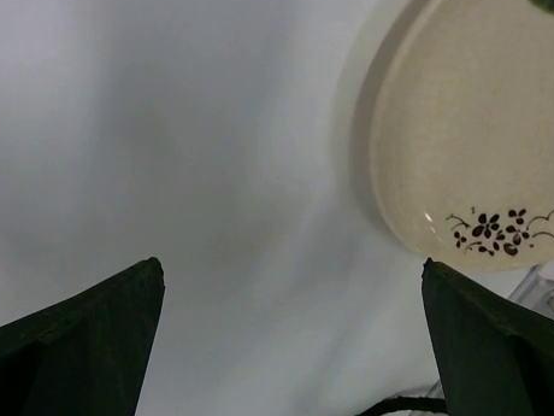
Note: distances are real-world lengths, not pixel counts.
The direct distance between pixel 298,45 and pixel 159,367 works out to 172 millimetres.
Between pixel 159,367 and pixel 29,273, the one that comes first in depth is pixel 29,273.
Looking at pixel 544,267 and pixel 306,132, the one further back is pixel 544,267.
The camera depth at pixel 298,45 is 157 millimetres.
